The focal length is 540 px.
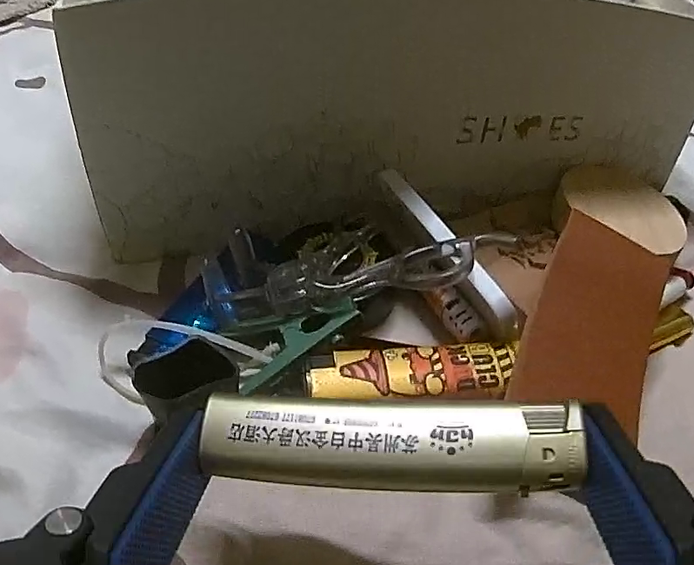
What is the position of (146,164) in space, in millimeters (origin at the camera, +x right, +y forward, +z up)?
(-76, 188, 44)

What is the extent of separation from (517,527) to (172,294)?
0.488 feet

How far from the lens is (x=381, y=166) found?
21.4cm

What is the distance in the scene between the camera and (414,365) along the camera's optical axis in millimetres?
163

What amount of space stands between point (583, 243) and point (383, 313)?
0.080m

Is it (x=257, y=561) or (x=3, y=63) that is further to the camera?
(x=3, y=63)

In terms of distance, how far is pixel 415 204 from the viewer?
0.650ft

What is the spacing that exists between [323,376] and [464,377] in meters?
0.043

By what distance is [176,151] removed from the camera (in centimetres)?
18.7

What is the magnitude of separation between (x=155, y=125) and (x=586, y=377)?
167 millimetres

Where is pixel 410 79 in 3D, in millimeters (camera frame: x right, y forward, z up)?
(23, 187, 75)

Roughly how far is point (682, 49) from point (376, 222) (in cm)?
17.1

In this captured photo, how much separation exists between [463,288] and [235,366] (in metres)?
0.082

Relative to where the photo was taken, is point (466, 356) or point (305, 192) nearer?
point (466, 356)

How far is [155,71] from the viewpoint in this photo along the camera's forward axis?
162 mm

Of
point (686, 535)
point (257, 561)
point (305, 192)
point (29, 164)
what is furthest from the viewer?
point (29, 164)

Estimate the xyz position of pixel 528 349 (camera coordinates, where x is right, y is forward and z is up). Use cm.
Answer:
(5.5, 15.6, -2.1)

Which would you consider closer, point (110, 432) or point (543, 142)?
point (110, 432)

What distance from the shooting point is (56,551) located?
67 mm

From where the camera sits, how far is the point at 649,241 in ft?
0.665

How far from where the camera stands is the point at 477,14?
0.564 ft

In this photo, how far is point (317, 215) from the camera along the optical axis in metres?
0.224

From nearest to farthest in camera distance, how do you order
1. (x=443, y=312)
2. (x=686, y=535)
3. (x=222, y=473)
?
(x=686, y=535), (x=222, y=473), (x=443, y=312)
